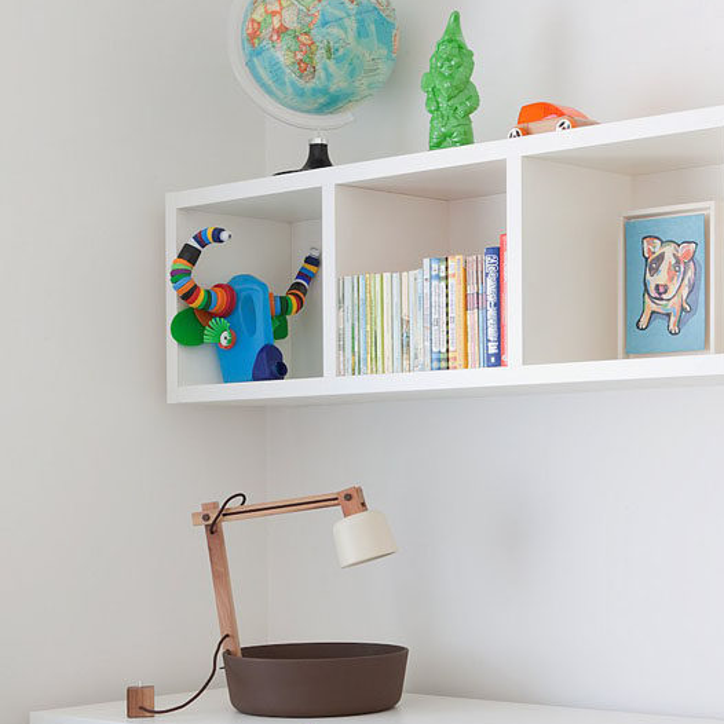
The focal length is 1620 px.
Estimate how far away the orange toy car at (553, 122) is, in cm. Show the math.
Edges: (509, 135), (596, 124)
Real size ≈ 14.8 cm
Size in the image = √((596 − 509)² + (135 − 124)²) = 88 px
Distance = focal length × real size ÷ size in the image = 1620 × 14.8 ÷ 88 = 272.5 cm
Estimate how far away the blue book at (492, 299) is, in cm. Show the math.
Edges: (491, 246), (493, 367)
Real size ≈ 20.4 cm
Size in the image = √((493 − 491)² + (367 − 246)²) = 121 px
Distance = focal length × real size ÷ size in the image = 1620 × 20.4 ÷ 121 = 273.1 cm
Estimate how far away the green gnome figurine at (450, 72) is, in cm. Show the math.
Edges: (451, 13), (468, 145)
Real size ≈ 23.6 cm
Size in the image = √((468 − 451)² + (145 − 13)²) = 133 px
Distance = focal length × real size ÷ size in the image = 1620 × 23.6 ÷ 133 = 287.5 cm
